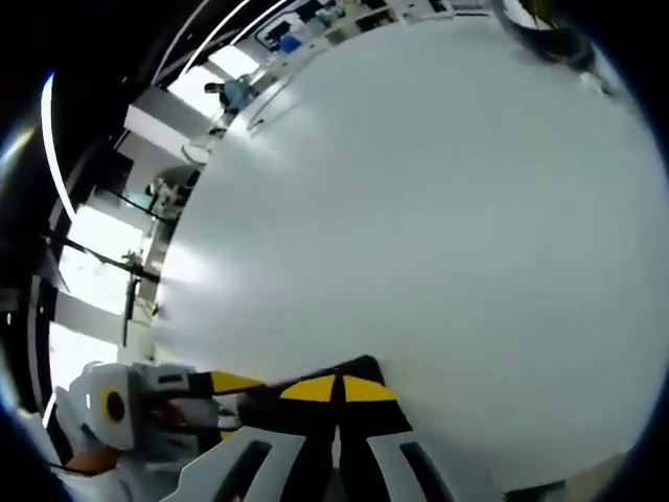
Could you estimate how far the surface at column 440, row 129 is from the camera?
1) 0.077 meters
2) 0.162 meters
2)
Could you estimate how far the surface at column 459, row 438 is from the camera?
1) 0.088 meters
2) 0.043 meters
1)
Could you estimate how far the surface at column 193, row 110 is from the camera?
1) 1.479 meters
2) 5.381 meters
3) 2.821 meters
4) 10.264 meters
3)
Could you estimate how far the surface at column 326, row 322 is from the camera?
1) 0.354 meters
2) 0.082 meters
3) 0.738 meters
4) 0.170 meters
4)
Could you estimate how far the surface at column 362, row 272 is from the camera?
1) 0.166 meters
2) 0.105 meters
1)
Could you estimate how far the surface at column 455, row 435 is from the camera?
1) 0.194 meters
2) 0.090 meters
2)
